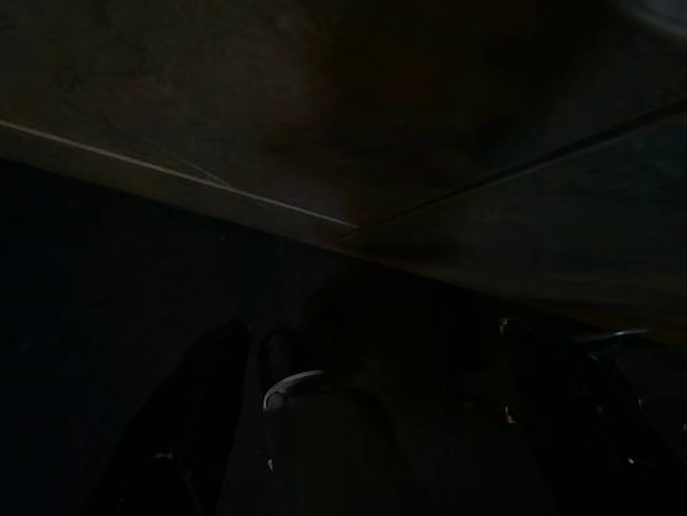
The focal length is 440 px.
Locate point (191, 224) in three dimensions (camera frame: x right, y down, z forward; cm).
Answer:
(-21.8, -4.6, 61.2)

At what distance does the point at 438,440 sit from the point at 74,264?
22.65 inches

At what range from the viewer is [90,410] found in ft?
1.898

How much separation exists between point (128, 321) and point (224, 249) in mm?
157

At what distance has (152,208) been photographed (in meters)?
0.602

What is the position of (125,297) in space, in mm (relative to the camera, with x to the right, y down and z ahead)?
(-296, 53, 582)

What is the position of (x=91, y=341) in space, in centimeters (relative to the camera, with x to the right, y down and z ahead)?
(-34.0, 11.2, 58.0)

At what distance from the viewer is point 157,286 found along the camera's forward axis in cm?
59.1

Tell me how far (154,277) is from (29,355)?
182mm

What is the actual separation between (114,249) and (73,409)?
216mm

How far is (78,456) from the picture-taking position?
574 millimetres

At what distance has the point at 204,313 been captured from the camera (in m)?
0.608

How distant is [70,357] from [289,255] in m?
0.318

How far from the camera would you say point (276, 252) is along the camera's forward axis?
630mm

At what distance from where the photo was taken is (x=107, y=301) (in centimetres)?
57.8

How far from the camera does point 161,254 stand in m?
0.598

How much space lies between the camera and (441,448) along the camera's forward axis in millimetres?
670

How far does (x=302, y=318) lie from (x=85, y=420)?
1.033 feet
